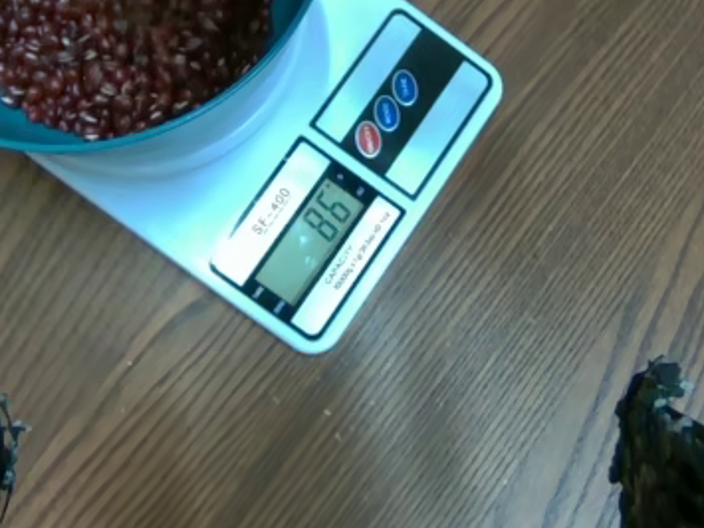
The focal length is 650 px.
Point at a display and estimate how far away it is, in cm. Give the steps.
Pixel: (328, 213)
Endpoints: (274, 291), (345, 191)
Size in the image = sqrt((345 - 274)**2 + (291 - 191)**2) = 123 px
Real size ~ 5.1 cm
Depth = focal length * real size / size in the image = 650 * 5.1 / 123 = 27.0 cm
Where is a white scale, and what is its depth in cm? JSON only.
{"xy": [280, 193], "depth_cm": 27.0}
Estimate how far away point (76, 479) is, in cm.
26.7
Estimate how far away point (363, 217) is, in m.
0.273
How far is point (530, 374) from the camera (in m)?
0.279
